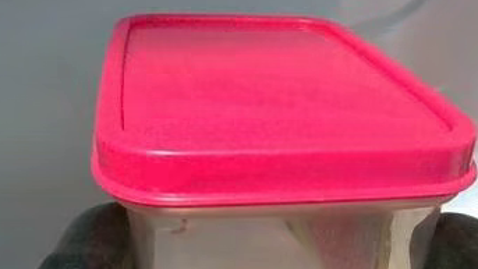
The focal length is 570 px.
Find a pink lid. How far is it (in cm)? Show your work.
Pixel: (225, 109)
Edge pixels: (98, 110), (457, 110)
Size in the image = 457 − 98 = 359 px
Real size ≈ 6.0 cm
Depth = focal length × real size ÷ size in the image = 570 × 6.0 ÷ 359 = 9.5 cm
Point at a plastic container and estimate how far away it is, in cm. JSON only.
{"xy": [283, 165], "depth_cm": 8.1}
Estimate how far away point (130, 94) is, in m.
0.10
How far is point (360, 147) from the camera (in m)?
0.08
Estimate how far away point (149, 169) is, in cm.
7.8
